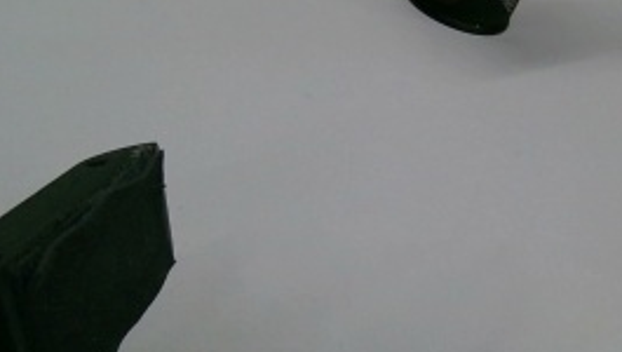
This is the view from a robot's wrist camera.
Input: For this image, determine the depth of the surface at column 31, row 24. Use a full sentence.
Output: From the viewpoint of this photo, the surface at column 31, row 24 is 9.5 in away.
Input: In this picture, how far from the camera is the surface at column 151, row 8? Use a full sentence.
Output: The surface at column 151, row 8 sits 10.7 in from the camera.
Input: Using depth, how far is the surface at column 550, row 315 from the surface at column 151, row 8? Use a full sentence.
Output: The 3D distance between the surface at column 550, row 315 and the surface at column 151, row 8 comes to 9.4 in.
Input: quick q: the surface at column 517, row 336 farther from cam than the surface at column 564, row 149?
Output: No.
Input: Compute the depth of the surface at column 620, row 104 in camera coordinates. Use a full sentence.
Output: The range from the camera to the surface at column 620, row 104 is 12.6 in.
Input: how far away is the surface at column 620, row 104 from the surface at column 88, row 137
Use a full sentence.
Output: distance from the surface at column 88, row 137 to the surface at column 620, row 104 is roughly 12.5 in
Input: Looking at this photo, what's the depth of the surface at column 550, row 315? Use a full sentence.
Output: The surface at column 550, row 315 appears at a camera distance of 7.3 in.
